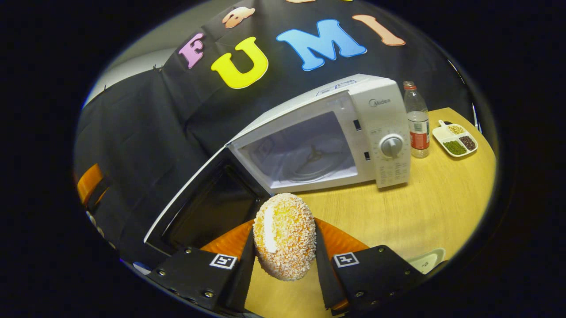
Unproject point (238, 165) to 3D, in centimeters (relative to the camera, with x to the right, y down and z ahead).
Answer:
(-11.4, 1.1, 34.5)

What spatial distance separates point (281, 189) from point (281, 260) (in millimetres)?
323

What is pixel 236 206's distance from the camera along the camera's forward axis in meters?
0.317

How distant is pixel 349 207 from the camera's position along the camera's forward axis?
0.278m

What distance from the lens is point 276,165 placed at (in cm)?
43.3

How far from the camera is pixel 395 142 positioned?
0.575 feet

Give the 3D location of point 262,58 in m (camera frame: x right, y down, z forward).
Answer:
(-0.100, -0.563, 0.495)

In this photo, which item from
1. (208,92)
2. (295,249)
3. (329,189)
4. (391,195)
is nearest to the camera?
(295,249)

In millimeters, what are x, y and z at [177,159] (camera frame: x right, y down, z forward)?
(-790, -21, 845)

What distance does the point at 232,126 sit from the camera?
30.15 inches

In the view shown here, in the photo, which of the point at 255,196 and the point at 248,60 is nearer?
the point at 255,196

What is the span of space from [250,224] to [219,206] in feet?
0.627

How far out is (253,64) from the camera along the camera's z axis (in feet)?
1.724

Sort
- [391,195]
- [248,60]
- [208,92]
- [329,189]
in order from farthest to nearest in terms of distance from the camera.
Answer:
[208,92]
[248,60]
[329,189]
[391,195]

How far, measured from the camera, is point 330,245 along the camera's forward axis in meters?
0.084

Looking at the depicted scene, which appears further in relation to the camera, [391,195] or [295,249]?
[391,195]

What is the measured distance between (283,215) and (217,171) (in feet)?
0.774

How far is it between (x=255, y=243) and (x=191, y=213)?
0.640ft

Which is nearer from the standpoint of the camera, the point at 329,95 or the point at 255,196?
the point at 329,95

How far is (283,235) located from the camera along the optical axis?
95 millimetres

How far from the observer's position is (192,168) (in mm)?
871

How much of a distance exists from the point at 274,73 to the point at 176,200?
0.670 m

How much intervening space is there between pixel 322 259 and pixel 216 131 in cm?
89.7
